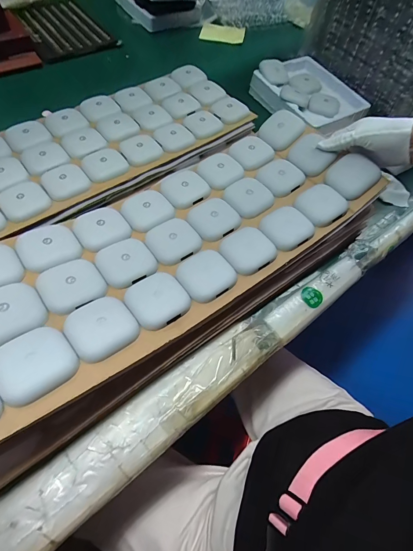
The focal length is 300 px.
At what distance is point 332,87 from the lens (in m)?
0.708

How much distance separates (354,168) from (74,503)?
0.548 metres

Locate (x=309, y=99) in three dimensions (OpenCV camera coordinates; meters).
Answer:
(0.231, -0.397, 0.683)

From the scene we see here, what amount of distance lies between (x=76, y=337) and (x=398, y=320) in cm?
207.0

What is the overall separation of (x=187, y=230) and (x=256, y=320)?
0.159 meters

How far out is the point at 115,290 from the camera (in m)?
0.356

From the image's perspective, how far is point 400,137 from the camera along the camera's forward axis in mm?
403

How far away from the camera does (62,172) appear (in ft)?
1.535

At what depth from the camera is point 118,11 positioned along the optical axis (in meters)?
0.905

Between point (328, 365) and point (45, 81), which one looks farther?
point (328, 365)

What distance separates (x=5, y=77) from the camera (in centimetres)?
72.6

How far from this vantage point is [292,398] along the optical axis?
54.9cm

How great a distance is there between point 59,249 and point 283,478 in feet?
1.548

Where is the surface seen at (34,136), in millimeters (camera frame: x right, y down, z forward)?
(-292, -236, 516)

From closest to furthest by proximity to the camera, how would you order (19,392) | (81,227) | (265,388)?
(19,392) → (81,227) → (265,388)

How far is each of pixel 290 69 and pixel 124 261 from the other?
0.647m

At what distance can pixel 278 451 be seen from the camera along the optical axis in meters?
0.489

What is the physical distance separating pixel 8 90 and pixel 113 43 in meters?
0.286

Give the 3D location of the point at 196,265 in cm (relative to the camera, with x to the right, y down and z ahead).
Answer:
(-1.3, -1.3, 38.6)

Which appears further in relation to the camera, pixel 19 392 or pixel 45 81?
pixel 45 81

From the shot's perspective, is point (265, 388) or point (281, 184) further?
point (265, 388)

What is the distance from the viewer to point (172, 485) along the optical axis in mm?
506

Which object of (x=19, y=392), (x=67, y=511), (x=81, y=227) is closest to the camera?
(x=19, y=392)
